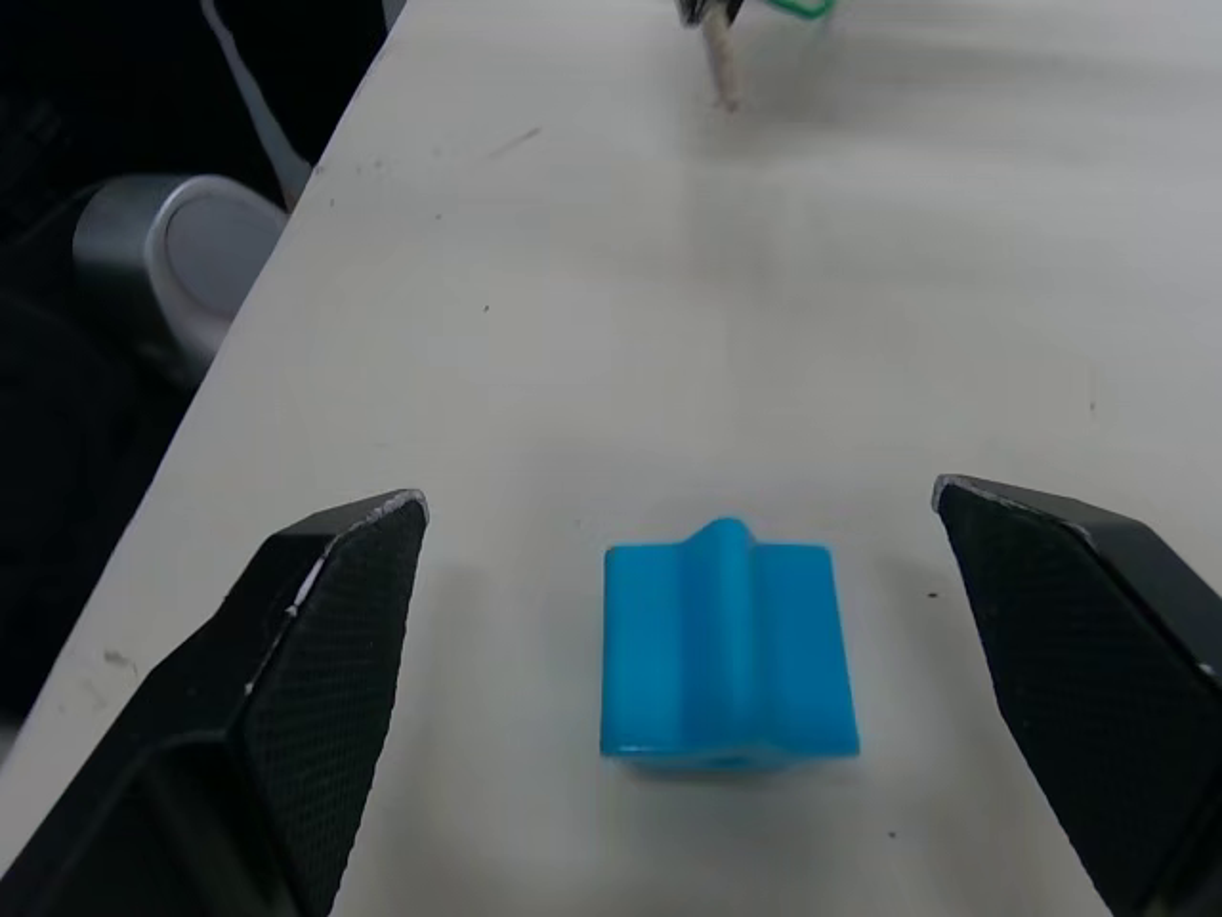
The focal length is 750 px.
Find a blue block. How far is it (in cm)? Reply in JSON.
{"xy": [722, 644], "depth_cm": 9.0}
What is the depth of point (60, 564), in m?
0.264
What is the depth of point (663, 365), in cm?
14.3
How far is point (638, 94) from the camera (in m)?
0.182
